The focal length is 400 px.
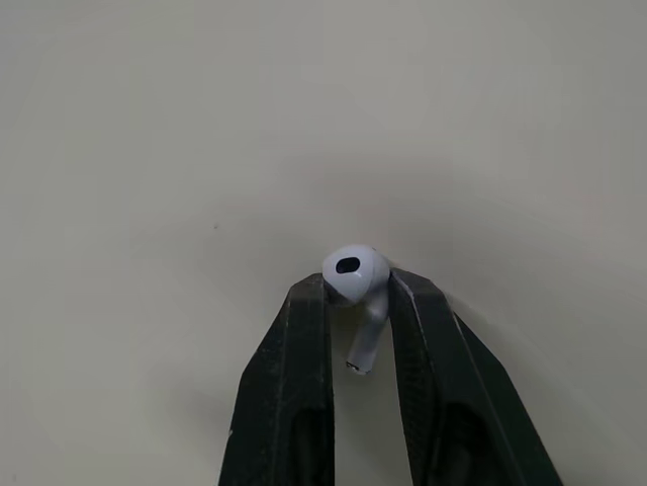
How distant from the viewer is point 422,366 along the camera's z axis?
0.068 m

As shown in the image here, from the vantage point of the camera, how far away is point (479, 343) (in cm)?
6.8

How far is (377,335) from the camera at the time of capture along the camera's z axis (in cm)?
9.4

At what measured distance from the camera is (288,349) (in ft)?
0.222

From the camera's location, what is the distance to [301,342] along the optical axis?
0.224ft

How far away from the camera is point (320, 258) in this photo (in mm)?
110

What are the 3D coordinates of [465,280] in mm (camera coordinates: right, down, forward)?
(37, 10, 104)

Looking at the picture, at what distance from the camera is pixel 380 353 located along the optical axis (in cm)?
10.4

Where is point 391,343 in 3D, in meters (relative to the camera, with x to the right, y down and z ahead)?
(0.018, 0.026, 0.104)

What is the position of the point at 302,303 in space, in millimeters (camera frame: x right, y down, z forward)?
(-4, 11, 76)

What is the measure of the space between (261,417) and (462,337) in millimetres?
36

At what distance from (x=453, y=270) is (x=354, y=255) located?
0.098 feet

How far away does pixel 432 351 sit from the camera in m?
0.066

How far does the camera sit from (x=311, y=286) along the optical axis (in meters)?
0.082
